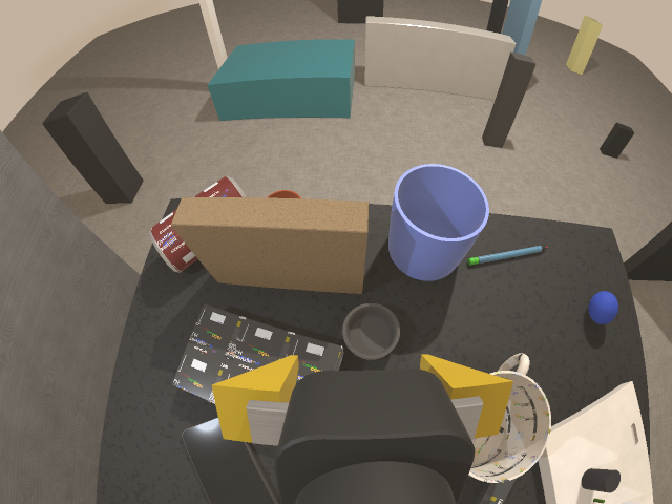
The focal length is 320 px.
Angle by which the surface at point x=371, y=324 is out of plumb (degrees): 90
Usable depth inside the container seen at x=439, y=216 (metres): 0.09
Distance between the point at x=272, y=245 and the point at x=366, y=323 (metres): 0.13
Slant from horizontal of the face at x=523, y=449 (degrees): 90
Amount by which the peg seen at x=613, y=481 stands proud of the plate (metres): 0.04
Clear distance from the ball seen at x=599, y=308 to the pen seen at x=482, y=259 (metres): 0.09
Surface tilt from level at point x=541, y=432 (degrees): 90
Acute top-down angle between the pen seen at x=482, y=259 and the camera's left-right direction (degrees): 8
